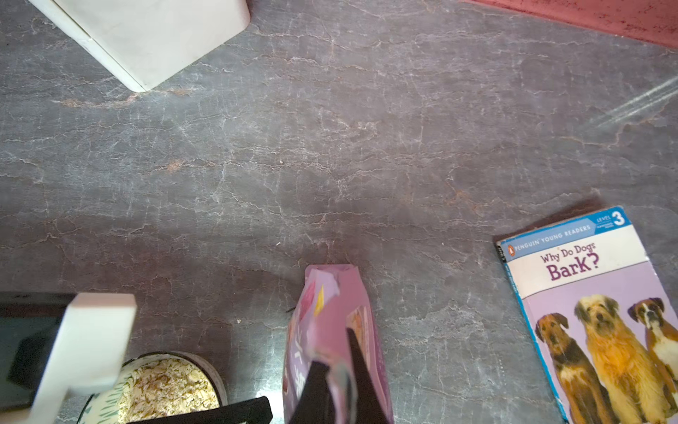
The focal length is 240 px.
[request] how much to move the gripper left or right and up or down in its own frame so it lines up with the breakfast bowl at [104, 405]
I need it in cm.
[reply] It's 19.3 centimeters to the left and 13.9 centimeters down in the gripper's frame.
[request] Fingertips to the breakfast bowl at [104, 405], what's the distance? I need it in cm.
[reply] Close to 24.2 centimeters.
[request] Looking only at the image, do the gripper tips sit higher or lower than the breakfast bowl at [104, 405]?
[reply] In the image, the gripper tips appear higher than the breakfast bowl at [104, 405].
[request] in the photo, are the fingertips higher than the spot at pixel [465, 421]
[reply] Yes.
